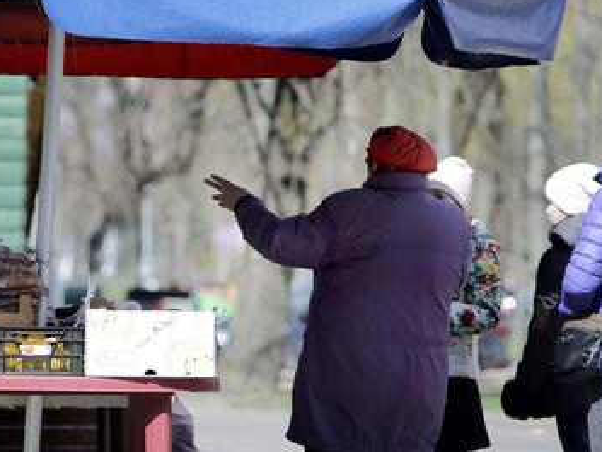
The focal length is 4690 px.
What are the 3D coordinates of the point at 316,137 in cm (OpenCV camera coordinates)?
(18, -103, 5478)

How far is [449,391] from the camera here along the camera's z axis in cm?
1948

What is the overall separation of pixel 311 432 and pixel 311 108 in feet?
123

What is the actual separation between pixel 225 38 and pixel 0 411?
456 cm

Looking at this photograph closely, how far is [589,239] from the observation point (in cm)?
1732

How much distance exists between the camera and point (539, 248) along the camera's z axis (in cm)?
7845

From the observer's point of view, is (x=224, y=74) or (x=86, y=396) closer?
(x=86, y=396)

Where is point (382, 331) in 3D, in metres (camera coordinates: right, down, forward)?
(0.30, 0.39, 17.50)

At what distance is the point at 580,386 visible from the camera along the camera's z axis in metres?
18.6

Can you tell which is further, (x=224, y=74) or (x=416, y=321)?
(x=224, y=74)

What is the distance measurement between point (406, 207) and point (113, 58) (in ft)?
11.5

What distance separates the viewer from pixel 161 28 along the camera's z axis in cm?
1520

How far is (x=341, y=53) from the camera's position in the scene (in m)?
18.9

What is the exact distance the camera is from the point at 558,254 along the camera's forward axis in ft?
62.7

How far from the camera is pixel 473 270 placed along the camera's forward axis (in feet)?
63.8

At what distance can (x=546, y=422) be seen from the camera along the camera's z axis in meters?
49.3

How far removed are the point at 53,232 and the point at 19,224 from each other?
47.2 ft

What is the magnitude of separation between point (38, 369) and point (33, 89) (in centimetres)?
1977

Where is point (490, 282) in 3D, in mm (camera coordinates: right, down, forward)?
(782, 233, 19419)

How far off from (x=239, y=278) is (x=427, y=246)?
118 ft
